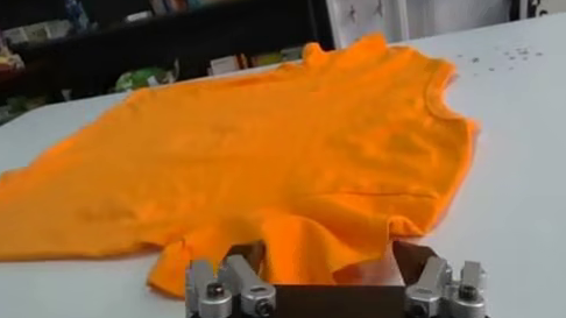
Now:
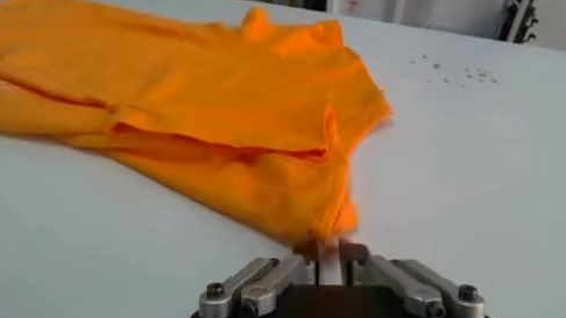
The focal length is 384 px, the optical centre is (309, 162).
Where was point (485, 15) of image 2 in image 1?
[488, 10]
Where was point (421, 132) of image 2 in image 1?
[489, 120]
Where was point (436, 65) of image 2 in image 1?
[474, 60]
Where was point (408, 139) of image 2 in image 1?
[480, 130]
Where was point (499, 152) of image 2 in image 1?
out of view
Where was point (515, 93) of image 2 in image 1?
[565, 58]
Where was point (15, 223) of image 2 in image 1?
[150, 311]
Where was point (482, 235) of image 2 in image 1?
out of view
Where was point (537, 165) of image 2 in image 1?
out of view
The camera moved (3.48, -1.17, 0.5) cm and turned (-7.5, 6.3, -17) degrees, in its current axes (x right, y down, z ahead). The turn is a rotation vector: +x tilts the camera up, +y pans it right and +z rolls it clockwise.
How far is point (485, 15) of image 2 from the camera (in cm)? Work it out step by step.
In image 1: (488, 10)
Lens distortion: small
Corrected for the turn = (488, 10) rotated by (7.5, -6.3, 17) degrees = (490, 13)
Shift in x = 490 - 485 = 5 px, too small to triangulate
Estimated depth ≈ 173.0 cm
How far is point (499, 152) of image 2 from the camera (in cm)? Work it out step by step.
In image 1: out of view, so can't triangulate
Estimated depth ≈ 34.8 cm
